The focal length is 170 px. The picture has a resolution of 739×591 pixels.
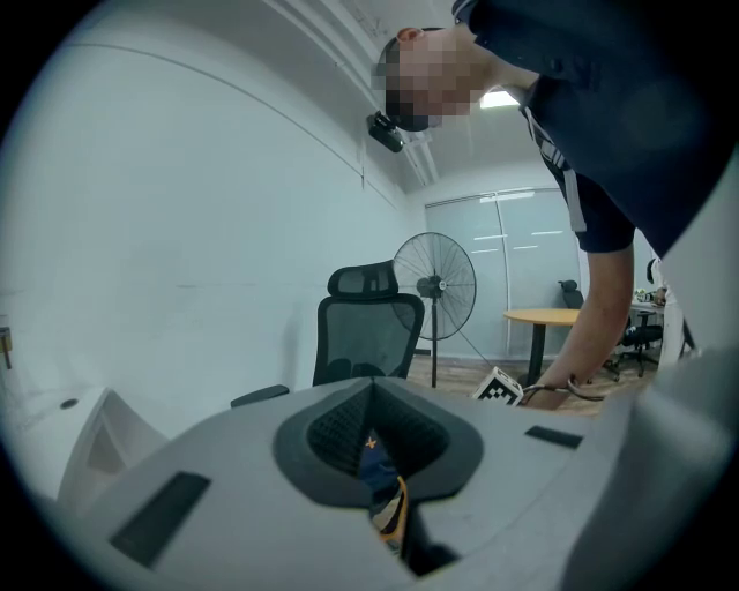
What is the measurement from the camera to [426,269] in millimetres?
1278

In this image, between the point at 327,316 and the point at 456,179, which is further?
the point at 456,179

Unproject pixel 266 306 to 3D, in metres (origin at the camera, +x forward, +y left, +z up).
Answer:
(0.759, 0.492, -0.063)

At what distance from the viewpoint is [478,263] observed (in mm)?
2328

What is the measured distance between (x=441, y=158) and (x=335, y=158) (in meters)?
2.438

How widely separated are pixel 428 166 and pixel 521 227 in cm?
164.7

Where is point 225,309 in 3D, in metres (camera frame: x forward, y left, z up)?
(0.594, 0.588, -0.068)

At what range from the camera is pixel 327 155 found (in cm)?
113.6

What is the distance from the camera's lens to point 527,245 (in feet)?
6.403

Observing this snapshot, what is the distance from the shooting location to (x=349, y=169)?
4.562ft

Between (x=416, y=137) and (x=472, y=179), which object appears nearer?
(x=416, y=137)

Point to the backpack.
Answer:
(377, 468)

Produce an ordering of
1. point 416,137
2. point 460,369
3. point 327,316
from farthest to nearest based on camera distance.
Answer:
point 460,369
point 416,137
point 327,316

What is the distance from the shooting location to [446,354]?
252.6cm

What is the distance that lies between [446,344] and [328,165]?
2718mm

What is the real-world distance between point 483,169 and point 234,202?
3.369 m

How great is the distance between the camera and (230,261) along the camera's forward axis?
0.615 m

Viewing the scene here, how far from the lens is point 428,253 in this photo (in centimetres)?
125.8
